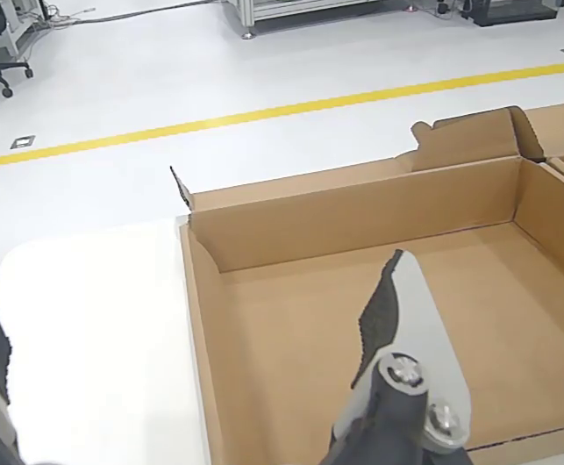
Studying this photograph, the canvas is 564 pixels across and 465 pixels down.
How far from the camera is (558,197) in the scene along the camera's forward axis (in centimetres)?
40.8

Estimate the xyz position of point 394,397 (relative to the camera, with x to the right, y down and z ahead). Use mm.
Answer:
(20, 31, 85)

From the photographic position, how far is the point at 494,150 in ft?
1.52

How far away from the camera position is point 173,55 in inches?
110.62

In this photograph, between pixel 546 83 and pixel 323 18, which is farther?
pixel 323 18

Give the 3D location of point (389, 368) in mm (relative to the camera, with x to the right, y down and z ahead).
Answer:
(21, 27, 90)

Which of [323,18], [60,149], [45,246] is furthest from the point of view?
[323,18]

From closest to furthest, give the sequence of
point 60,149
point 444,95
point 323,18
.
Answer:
point 60,149 < point 444,95 < point 323,18

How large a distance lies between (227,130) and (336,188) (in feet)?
5.67

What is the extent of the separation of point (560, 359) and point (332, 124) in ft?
5.94

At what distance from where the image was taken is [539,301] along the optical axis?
0.39 m

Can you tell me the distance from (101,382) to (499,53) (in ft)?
9.29

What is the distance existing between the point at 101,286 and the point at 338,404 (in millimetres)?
245

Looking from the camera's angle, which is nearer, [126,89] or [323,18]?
[126,89]

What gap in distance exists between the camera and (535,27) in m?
2.85

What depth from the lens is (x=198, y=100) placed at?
2303mm

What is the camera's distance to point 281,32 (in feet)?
9.77

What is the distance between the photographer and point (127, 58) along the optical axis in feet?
9.36

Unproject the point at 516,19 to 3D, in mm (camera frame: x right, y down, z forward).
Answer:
(1428, -1312, 2912)

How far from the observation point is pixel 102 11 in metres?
3.74

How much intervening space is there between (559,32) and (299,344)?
124.17 inches

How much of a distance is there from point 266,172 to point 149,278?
4.608 feet
